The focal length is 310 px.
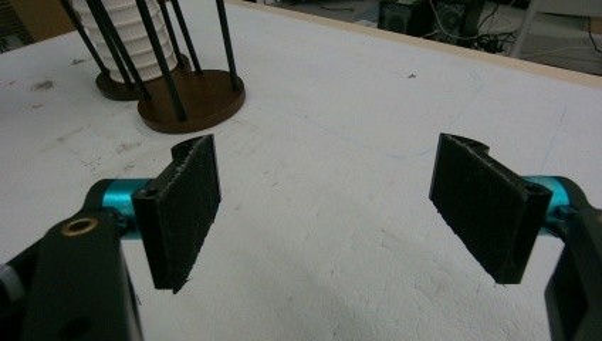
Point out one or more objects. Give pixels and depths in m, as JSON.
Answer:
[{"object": "holder", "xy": [192, 100], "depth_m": 0.305}]

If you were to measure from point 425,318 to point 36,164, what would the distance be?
326 mm

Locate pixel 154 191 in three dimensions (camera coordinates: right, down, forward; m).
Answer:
(-0.036, 0.005, 0.075)

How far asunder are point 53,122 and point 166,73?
0.164 metres

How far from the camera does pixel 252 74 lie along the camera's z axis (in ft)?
1.185

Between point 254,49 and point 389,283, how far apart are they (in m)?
0.352

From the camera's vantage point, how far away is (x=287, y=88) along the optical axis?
13.06 inches

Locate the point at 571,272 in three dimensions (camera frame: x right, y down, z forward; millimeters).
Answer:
(54, 21, 62)

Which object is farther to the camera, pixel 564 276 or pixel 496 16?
pixel 496 16

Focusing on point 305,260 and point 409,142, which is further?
point 409,142

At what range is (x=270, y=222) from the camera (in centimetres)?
20.5

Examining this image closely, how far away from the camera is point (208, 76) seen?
0.342 metres

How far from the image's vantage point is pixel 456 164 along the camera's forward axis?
94 millimetres

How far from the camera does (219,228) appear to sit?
205 millimetres

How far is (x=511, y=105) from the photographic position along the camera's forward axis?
0.280 m

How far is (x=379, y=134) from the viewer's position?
265 mm

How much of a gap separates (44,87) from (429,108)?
1.466 ft
